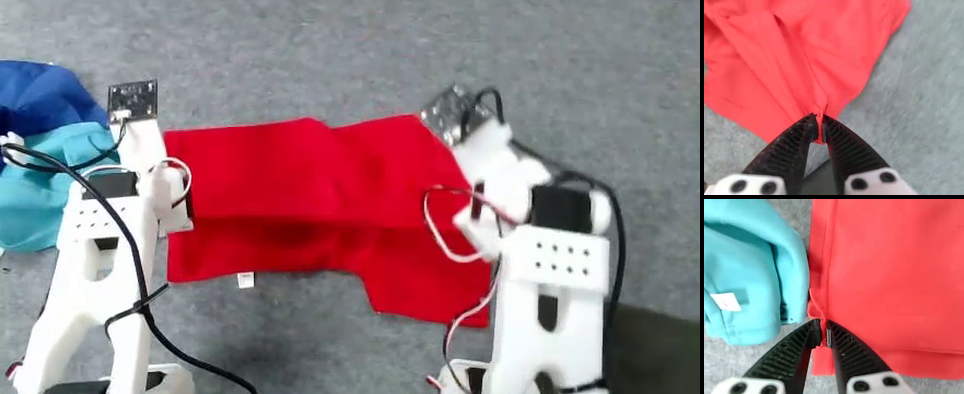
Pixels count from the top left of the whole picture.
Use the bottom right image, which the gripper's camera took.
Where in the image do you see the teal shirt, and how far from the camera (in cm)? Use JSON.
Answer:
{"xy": [753, 260], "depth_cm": 11.7}

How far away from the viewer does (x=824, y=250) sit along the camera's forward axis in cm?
14.3

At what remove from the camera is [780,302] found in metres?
0.145

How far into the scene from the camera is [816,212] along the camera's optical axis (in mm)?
139

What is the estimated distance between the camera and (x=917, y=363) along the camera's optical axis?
0.160 meters

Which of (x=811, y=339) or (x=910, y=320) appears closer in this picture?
(x=811, y=339)

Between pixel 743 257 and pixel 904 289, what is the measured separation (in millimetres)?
120

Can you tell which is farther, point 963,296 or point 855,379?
point 963,296

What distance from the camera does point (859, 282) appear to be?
148 mm

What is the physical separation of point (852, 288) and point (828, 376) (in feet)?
0.281

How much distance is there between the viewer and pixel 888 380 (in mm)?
76

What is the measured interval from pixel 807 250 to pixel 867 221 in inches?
2.00

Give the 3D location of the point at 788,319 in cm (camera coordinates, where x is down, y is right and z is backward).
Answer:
(2.0, -3.3, -15.1)

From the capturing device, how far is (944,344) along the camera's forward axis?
0.155 meters

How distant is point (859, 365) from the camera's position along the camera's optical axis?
85mm

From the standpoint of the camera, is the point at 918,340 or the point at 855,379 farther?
the point at 918,340

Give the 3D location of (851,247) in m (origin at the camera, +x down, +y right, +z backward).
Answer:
(-0.036, 0.017, -0.143)

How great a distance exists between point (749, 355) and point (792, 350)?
0.096m
